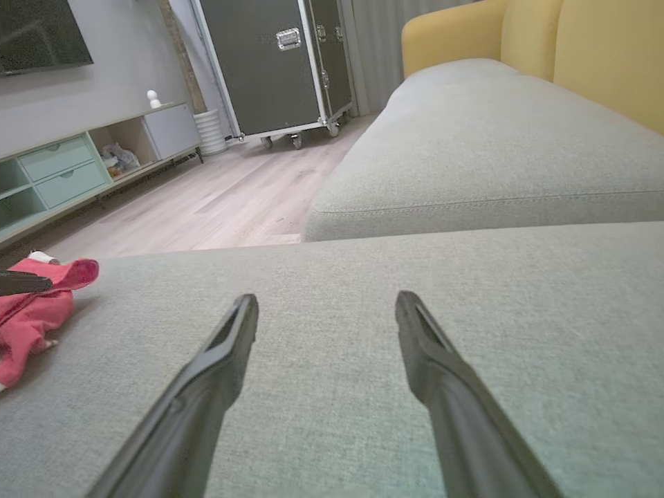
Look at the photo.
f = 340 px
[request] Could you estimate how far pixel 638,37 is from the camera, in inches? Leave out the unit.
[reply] 25.7
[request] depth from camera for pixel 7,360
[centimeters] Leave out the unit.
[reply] 21.0
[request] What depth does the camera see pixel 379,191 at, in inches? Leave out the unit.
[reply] 20.2
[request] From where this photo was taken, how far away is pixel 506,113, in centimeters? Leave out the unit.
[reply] 70.3
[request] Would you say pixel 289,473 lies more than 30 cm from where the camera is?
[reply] no
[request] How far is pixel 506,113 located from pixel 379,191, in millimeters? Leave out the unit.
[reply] 382
